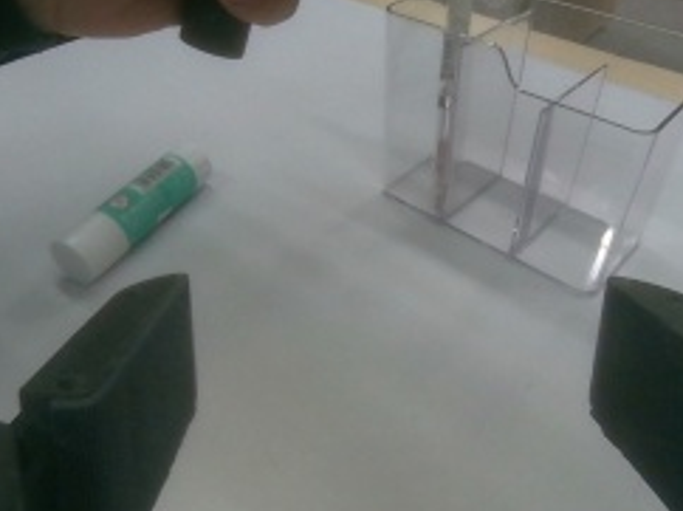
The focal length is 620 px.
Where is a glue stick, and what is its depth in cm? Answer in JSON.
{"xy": [131, 213], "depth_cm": 30.0}
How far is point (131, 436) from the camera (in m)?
0.07
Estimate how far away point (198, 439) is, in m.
0.23
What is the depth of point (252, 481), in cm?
21.9
